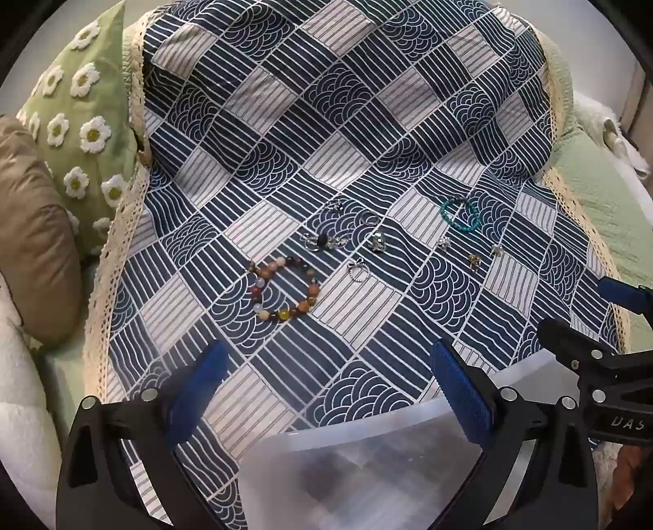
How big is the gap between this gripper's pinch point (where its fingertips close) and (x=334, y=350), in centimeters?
10.0

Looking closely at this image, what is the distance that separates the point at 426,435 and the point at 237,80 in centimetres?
45.1

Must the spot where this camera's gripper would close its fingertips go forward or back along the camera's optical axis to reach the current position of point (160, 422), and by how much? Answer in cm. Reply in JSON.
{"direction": "back", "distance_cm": 7.8}

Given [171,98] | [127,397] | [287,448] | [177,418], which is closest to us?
[177,418]

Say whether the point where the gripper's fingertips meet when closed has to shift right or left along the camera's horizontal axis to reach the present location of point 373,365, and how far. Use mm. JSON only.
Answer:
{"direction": "right", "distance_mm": 44}

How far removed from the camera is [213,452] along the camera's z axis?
17.1 cm

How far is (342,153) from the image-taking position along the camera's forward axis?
336 millimetres

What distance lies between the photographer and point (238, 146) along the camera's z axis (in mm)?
308

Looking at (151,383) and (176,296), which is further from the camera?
(176,296)

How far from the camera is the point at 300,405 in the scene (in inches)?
7.76

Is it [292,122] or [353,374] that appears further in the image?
[292,122]

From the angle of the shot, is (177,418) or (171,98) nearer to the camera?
(177,418)

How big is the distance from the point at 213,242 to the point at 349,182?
0.661ft

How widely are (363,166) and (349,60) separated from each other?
6.41 inches

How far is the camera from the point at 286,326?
238 millimetres

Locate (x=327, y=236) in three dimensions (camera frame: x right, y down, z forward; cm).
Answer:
(0.2, -4.1, 29.0)

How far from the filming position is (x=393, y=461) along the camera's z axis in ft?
0.546

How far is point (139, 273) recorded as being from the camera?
26.9 cm

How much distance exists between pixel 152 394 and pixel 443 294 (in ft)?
0.856

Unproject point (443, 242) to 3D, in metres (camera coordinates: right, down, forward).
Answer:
(0.139, -0.034, 0.274)

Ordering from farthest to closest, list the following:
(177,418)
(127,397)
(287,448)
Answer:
(127,397)
(287,448)
(177,418)

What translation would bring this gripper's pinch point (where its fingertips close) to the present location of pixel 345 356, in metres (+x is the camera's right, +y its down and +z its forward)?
(0.018, 0.043, 0.089)

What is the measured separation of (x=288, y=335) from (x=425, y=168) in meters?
0.315

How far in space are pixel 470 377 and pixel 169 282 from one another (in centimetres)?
31.2

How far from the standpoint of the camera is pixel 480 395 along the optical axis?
6.5 centimetres

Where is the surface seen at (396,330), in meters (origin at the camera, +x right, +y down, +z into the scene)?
(0.067, 0.057, 0.229)

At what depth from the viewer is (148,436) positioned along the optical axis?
0.045m
